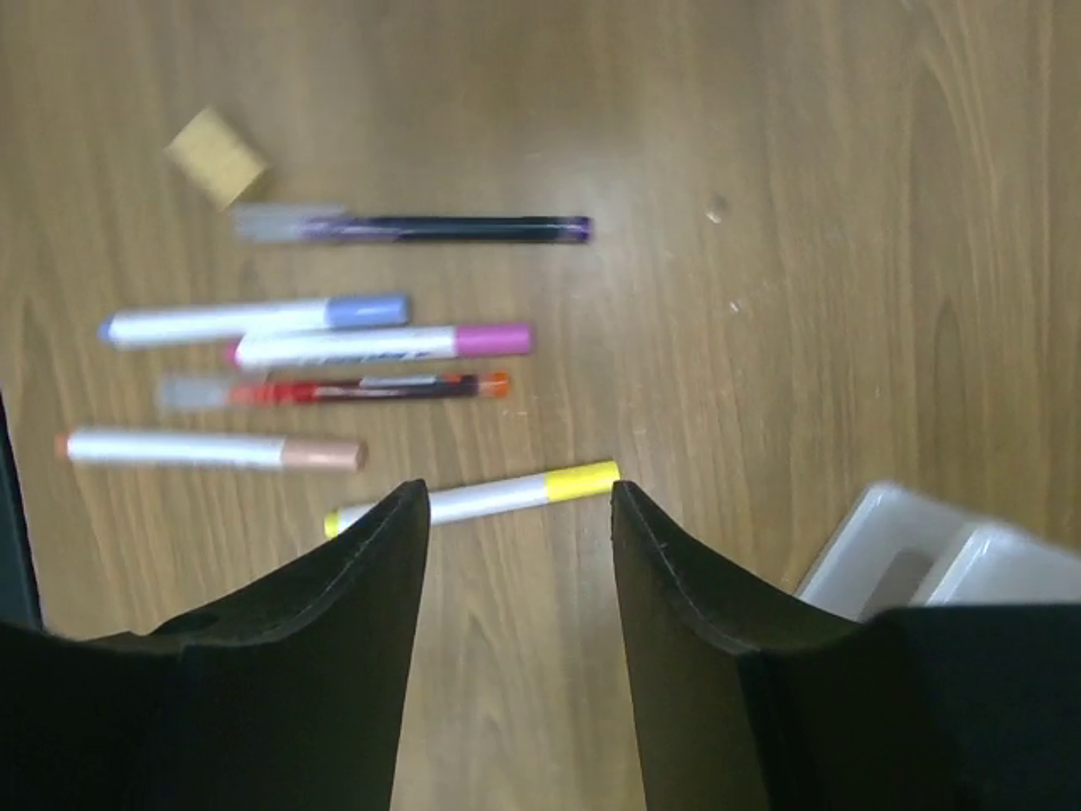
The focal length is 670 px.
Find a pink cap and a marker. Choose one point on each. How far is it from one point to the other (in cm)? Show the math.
Pink cap: pixel (482, 338), depth ≈ 26.2 cm
Marker: pixel (132, 328), depth ≈ 26.2 cm
Offset across the image ≈ 14.0 cm
Depth offset = 26.2 - 26.2 = 0.0 cm
Distance = √(offset across the image² + depth offset²) = √(14.0² + 0.0²) = 14.0 cm
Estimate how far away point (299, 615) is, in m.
0.078
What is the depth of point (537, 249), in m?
0.270
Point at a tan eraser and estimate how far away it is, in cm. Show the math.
Position in the image: (208, 151)
Opposite edges: (185, 127), (249, 191)
Span in pixels = √((249 - 185)² + (191 - 127)²) = 91 px
Physical span ≈ 3.5 cm
Depth = focal length × physical span / span in pixels = 670 × 3.5 / 91 = 25.8 cm
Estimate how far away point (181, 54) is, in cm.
26.2
